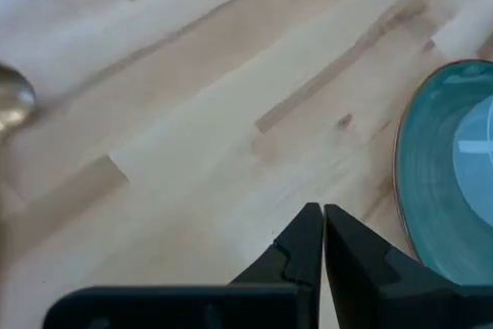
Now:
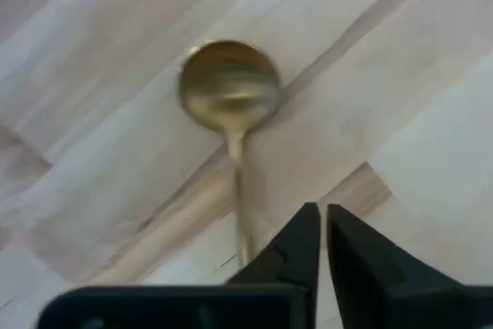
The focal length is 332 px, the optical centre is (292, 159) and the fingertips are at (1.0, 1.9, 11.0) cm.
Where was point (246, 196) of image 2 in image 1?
[1, 176]
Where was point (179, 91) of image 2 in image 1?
out of view
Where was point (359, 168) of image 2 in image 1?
[101, 159]
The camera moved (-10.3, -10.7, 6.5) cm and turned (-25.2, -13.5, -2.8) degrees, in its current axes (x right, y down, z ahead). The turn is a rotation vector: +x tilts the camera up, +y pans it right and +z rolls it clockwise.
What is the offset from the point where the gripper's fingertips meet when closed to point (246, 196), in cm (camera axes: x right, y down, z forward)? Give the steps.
In image 1: (1, 176)
Lens distortion: small
Corrected for the turn = (1, 176) rotated by (25.2, 13.5, 2.8) degrees = (104, 20)
Disparity in y = 20 - 196 = -176 px
Pixels from centre = 20 - 159 = -139 px
Depth = (focal length * move down - pixels from centre * move ahead) / disparity = (332 * (-10.7) - (-139) * 6.5) / (-176) = (-3552.4 - (-903.5)) / (-176) = -2648.9 / (-176) = 15.1 cm
Right of the camera = (x - centre x) * depth / focal length = (246 - 292) * 15.1 / 332 = -2.1 cm
Down from the camera = (y - centre y) * depth / focal length = (196 - 159) * 15.1 / 332 = 1.7 cm
Offset = (right, down, depth) - fingertips = (-2.1, 1.7, 15.1) - (1.0, 1.9, 11.0) = (-3.1, -0.2, 4.1) cm
Between the fingers? no
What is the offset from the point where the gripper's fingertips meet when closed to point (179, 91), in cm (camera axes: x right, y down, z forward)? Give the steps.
In image 1: out of view, so can't triangulate
Estimated depth ~ 12.6 cm
Right of the camera = (x - centre x) * depth / focal length = (179 - 292) * 12.6 / 332 = -4.3 cm
Down from the camera = (y - centre y) * depth / focal length = (91 - 159) * 12.6 / 332 = -2.6 cm
Offset = (right, down, depth) - fingertips = (-4.3, -2.6, 12.6) - (1.0, 1.9, 11.0) = (-5.3, -4.5, 1.6) cm
Between the fingers? no
